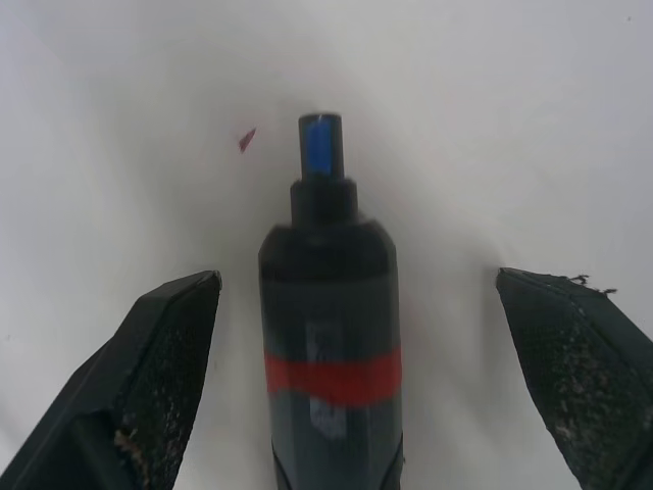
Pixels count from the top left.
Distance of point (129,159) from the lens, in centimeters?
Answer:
~11.0cm
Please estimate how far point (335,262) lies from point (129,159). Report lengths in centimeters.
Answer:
~6.8cm
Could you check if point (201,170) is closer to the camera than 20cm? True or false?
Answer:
true
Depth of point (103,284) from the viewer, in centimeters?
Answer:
~11.5cm
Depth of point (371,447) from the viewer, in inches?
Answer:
~3.5in
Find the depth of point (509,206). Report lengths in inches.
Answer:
~4.1in
